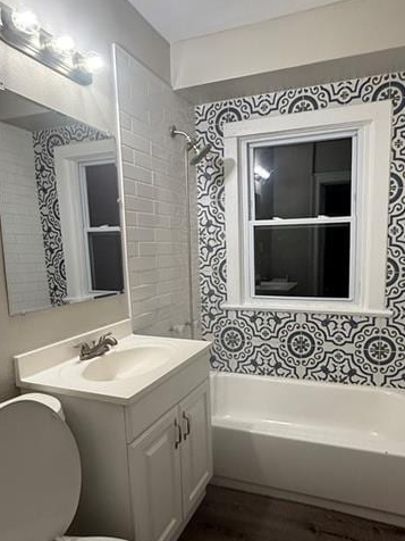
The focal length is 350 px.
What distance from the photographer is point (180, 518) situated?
1436mm

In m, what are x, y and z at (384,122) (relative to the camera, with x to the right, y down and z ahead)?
(1.07, -0.86, 1.99)

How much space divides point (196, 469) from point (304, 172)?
1.91 metres

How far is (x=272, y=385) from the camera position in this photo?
2.33 meters

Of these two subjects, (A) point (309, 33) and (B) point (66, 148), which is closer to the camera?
(B) point (66, 148)

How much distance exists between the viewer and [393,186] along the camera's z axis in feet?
6.58

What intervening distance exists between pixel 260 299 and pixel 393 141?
1.30m

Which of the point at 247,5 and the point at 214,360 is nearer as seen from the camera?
the point at 247,5

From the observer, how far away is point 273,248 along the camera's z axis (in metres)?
2.46

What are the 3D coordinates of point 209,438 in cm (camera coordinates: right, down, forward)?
(4, 83, 167)

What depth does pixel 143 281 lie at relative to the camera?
2.01 meters

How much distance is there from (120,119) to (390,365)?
2.11 m

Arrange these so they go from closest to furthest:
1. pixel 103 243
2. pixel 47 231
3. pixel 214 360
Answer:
pixel 47 231 < pixel 103 243 < pixel 214 360

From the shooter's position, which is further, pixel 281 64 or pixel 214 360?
pixel 214 360

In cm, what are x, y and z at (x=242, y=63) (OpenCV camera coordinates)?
(24, -116, 204)

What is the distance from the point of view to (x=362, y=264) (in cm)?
216

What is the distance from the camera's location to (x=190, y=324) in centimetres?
247

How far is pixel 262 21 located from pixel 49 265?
67.7 inches

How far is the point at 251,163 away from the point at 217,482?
6.67ft

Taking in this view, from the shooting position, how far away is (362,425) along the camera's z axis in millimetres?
2079

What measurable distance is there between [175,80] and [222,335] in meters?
1.70

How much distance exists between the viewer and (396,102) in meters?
1.96

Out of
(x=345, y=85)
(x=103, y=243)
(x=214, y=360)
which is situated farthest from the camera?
(x=214, y=360)
